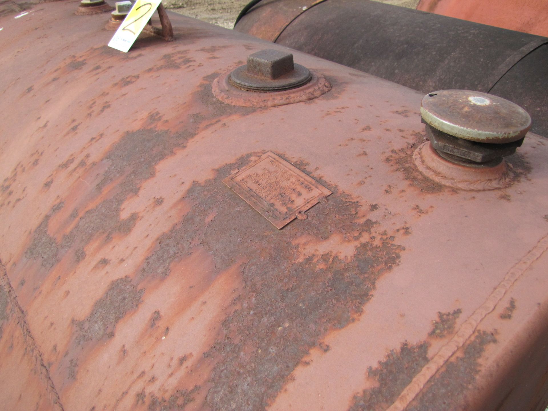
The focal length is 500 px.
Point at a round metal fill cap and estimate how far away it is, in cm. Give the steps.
Position in the image: (475, 116)
Edge pixels: (420, 105), (530, 126)
Size in the image = √((530 - 420)² + (126 - 105)²) = 112 px
Real size ≈ 9.3 cm
Distance from the camera = focal length × real size / size in the image = 500 × 9.3 / 112 = 41.5 cm
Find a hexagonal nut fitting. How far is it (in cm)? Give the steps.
Position in the image: (469, 147)
Edge pixels: (430, 140), (514, 152)
Size in the image = √((514 - 430)² + (152 - 140)²) = 85 px
Real size ≈ 7.3 cm
Distance from the camera = focal length × real size / size in the image = 500 × 7.3 / 85 = 42.9 cm
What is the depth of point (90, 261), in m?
0.495
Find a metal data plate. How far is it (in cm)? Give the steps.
Position in the image: (276, 188)
Edge pixels: (228, 176), (328, 195)
Size in the image = √((328 - 228)² + (195 - 176)²) = 102 px
Real size ≈ 9.5 cm
Distance from the camera = focal length × real size / size in the image = 500 × 9.5 / 102 = 46.6 cm
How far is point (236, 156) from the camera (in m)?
0.518
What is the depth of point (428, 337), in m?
0.354
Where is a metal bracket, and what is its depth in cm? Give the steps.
Position in the image: (164, 24)
Edge pixels: (160, 3), (165, 40)
Size in the image = √((165 - 160)² + (40 - 3)²) = 37 px
Real size ≈ 6.1 cm
Distance from the camera = focal length × real size / size in the image = 500 × 6.1 / 37 = 82.4 cm
